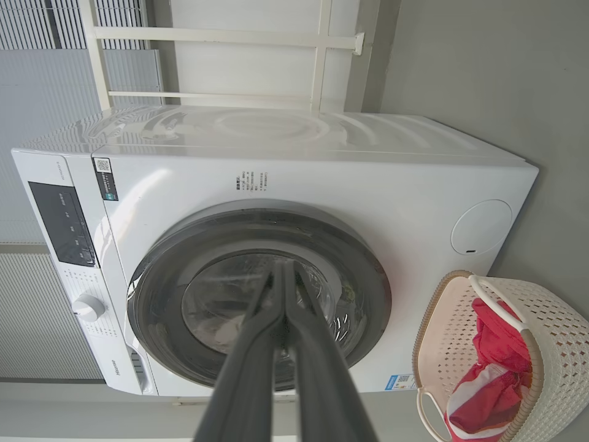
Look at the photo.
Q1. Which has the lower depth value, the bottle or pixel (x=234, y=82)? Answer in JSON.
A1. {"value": null}

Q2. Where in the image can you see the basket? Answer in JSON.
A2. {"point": [570, 344]}

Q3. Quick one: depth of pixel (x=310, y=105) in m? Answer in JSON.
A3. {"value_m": 1.059}

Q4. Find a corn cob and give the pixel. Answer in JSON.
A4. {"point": null}

